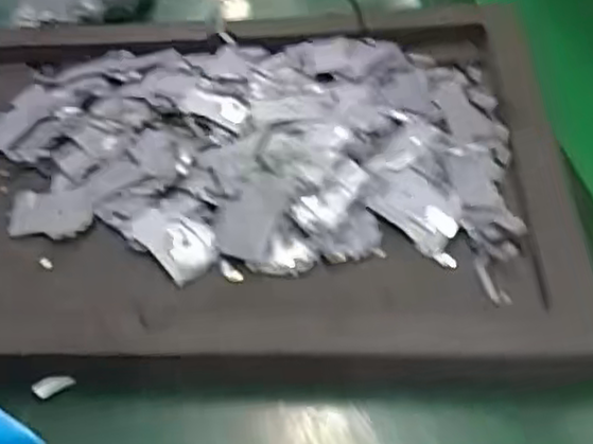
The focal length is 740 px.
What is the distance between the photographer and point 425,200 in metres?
0.405

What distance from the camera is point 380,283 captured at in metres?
0.386

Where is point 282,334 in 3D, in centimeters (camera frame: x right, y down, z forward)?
(-0.6, 5.1, 35.8)

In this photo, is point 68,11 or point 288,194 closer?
point 288,194

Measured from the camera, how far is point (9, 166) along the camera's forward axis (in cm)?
46.4

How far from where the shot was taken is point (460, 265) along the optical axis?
387 mm

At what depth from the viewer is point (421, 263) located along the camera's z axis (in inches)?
15.48

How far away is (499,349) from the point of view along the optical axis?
1.128ft

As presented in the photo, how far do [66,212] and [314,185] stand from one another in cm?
14.3

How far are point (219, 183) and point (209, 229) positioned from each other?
1.06 inches

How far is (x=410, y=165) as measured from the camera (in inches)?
16.24

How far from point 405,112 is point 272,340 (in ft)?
0.541

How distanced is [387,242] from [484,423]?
0.101 meters

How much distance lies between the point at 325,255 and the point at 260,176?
0.060 meters

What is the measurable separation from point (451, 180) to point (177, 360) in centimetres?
17.5

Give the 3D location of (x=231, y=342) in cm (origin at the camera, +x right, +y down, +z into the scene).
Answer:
(-3.0, 5.5, 35.6)

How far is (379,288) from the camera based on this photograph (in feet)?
1.255

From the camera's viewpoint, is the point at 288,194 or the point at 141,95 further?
the point at 141,95

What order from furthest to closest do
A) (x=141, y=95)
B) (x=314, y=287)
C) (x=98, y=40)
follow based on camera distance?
(x=98, y=40) → (x=141, y=95) → (x=314, y=287)

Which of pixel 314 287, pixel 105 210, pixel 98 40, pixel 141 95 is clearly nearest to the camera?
pixel 314 287

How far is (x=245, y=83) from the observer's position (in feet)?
1.553

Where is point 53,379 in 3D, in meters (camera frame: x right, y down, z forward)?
(-0.117, 0.075, 0.374)

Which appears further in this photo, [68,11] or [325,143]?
[68,11]
